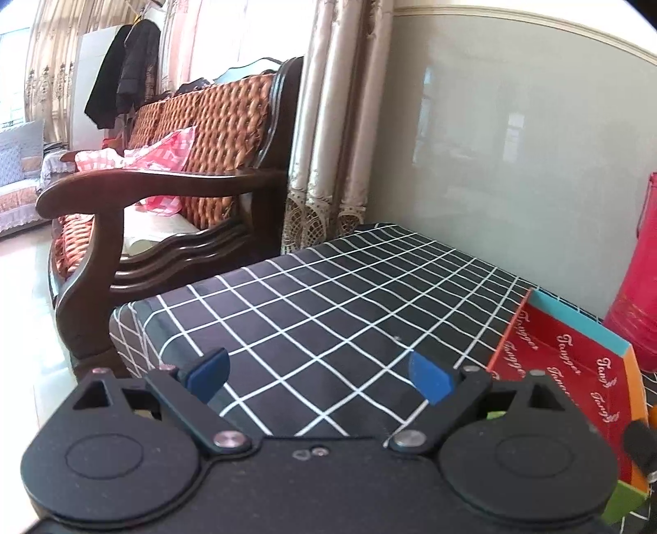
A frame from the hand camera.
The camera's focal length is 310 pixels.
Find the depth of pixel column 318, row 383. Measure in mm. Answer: 227 millimetres.
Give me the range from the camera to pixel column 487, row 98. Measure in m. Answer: 0.463 metres.
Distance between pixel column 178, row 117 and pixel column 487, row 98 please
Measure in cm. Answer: 114.9 centimetres.
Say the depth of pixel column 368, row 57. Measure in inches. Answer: 20.0 inches.
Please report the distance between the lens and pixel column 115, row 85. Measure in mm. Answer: 1369 millimetres.
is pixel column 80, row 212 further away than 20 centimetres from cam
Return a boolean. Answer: True
